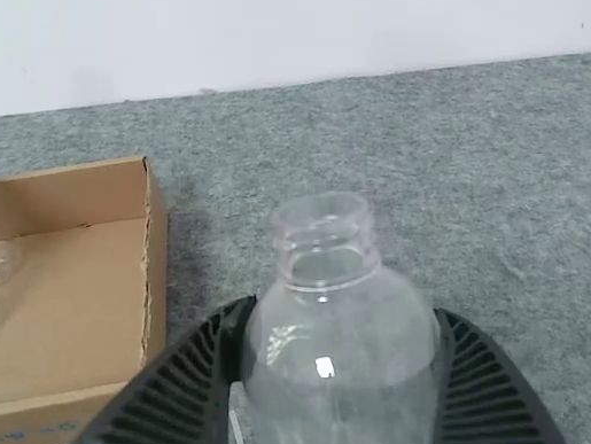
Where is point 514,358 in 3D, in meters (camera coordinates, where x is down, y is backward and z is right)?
(0.078, -0.289, 0.124)

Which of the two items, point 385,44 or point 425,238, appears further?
point 385,44

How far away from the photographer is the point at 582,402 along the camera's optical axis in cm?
27.0

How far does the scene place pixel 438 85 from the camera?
18.09 inches

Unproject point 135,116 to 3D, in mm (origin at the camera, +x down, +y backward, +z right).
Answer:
(-92, -459, -138)

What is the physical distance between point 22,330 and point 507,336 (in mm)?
289

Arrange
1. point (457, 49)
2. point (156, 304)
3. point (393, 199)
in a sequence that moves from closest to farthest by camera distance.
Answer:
1. point (156, 304)
2. point (393, 199)
3. point (457, 49)

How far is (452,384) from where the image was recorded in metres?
0.095

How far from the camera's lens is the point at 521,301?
12.30 inches

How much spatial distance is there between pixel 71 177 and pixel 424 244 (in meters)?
0.233

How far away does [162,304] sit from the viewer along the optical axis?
31.4 cm

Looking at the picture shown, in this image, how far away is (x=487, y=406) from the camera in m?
0.088

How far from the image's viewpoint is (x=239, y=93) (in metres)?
0.471

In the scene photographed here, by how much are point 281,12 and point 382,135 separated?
0.434 feet

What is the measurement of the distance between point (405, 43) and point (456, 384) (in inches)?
16.39

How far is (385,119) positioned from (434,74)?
0.083 metres

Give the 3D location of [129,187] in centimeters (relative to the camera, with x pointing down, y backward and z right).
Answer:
(-2.3, -35.2, -11.0)

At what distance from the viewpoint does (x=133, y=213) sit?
0.371 meters

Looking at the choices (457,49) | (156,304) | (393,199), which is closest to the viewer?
(156,304)

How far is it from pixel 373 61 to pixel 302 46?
68 millimetres

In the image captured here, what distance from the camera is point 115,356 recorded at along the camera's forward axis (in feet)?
1.009

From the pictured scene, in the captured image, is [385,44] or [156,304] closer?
[156,304]

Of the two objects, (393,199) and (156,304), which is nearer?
(156,304)
